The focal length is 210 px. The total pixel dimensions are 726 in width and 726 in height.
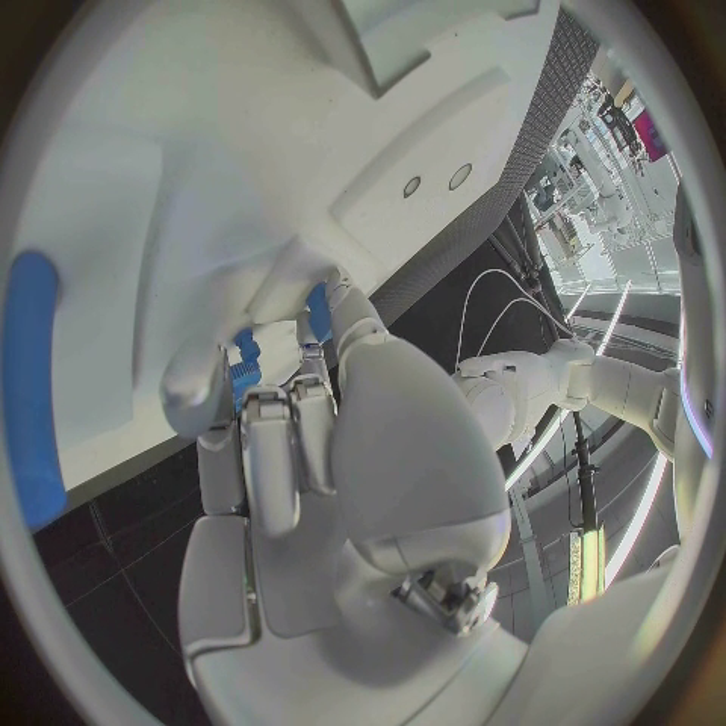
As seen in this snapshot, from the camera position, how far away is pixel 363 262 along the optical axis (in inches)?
6.03

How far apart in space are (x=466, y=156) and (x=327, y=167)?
97 millimetres

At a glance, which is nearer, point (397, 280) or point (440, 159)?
point (440, 159)

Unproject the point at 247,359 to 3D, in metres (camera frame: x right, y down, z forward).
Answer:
(-0.073, -0.002, 0.125)

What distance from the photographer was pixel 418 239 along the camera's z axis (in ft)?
0.594

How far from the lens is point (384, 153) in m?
0.073

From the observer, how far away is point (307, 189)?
0.069m

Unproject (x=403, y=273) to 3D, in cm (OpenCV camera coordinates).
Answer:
(6.4, -9.9, 26.8)

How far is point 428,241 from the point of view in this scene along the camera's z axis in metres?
0.204

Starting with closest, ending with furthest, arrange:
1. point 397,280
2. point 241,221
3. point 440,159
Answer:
1. point 241,221
2. point 440,159
3. point 397,280

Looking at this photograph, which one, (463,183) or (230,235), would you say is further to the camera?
(463,183)

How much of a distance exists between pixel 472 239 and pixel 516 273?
12.43 inches

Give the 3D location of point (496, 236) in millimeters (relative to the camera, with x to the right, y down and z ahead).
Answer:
(469, -337, 539)

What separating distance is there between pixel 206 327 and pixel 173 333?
2.0 centimetres

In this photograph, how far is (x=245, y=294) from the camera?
96 millimetres

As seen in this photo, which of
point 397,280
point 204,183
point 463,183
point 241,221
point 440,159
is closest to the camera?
point 204,183

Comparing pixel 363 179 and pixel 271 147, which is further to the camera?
pixel 363 179

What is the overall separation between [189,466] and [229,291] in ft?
2.395

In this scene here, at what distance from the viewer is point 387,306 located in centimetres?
40.1

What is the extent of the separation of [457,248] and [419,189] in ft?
0.984

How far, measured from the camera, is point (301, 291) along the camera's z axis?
12.2 cm

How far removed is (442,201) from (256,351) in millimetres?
167

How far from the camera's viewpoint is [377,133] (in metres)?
0.063
